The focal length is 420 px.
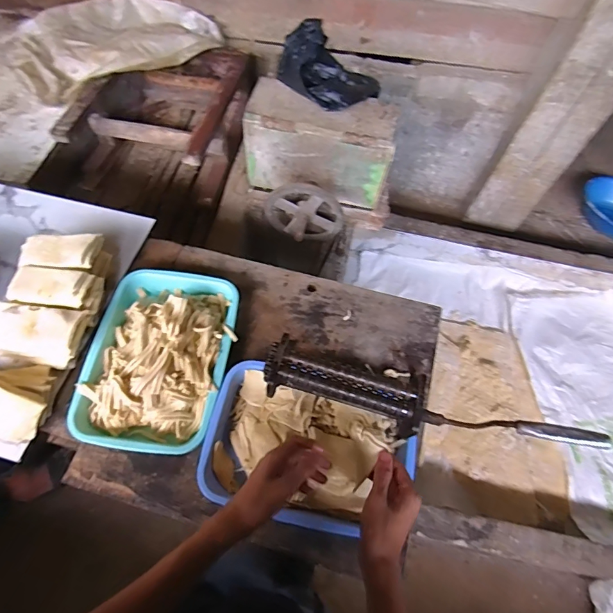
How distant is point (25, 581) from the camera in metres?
1.376

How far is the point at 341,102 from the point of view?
36.64 inches

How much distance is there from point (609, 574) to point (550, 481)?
28.3 centimetres

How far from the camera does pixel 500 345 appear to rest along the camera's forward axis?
163.8 cm

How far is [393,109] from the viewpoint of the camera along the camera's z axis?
3.148 feet

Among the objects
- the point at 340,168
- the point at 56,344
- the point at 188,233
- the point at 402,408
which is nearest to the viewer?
the point at 402,408

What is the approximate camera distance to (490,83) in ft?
5.137

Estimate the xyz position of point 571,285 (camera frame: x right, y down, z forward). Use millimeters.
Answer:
(1105, -87, 1738)

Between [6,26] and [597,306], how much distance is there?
2.554m

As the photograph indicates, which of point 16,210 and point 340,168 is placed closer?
point 16,210

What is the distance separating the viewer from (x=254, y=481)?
1.617ft

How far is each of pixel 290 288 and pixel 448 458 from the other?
1014mm

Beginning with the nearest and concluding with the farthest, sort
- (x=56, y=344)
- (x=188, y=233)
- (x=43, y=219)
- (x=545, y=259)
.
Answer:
(x=56, y=344), (x=43, y=219), (x=188, y=233), (x=545, y=259)

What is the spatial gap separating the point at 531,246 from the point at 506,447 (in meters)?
0.791

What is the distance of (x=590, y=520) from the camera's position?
1.390 meters

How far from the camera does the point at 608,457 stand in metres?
1.489

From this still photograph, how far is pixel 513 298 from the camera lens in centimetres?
170.2

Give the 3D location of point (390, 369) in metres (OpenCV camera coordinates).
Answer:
(0.148, 0.111, 0.731)

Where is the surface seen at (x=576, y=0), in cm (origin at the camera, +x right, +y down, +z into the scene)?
(85.6, -96.9, 131.7)

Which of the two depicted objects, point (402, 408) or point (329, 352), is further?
point (329, 352)

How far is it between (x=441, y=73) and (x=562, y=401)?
4.298 feet

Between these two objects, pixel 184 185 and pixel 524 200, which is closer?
pixel 184 185

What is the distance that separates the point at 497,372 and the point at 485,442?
10.46 inches
